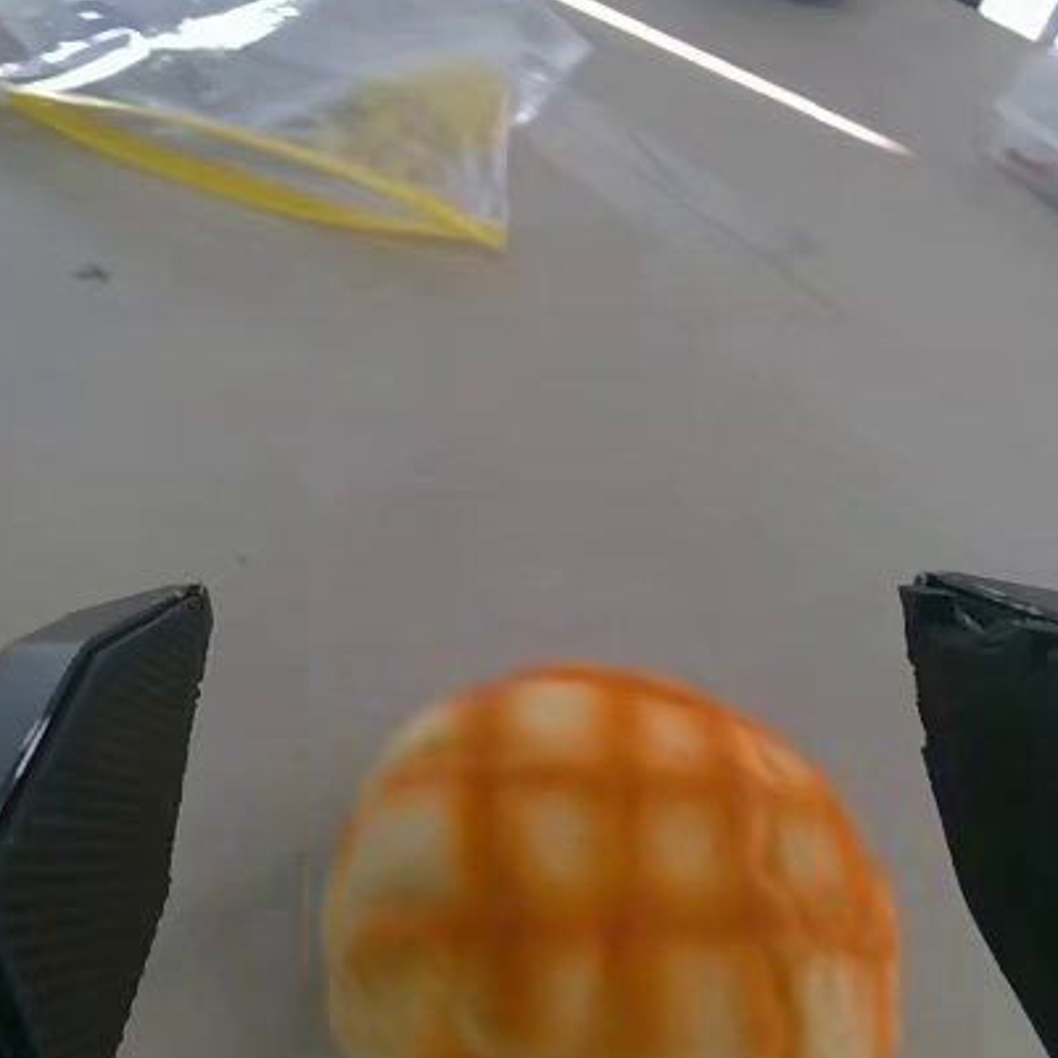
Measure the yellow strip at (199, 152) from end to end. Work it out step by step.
Actual span: about 16.4 cm
Edges: (4, 93), (502, 243)
Span in the image = sqrt((502 - 4)^2 + (243 - 93)^2) = 520 px
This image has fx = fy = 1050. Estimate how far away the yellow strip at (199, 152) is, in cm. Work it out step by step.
Depth = focal length * actual span / span in the image = 1050 * 16.4 / 520 = 33.1 cm
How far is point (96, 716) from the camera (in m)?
0.07
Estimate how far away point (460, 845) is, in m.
0.15
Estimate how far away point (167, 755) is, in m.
0.09
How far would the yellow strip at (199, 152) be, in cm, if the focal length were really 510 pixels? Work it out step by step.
Depth = focal length * actual span / span in the image = 510 * 16.4 / 520 = 16.1 cm
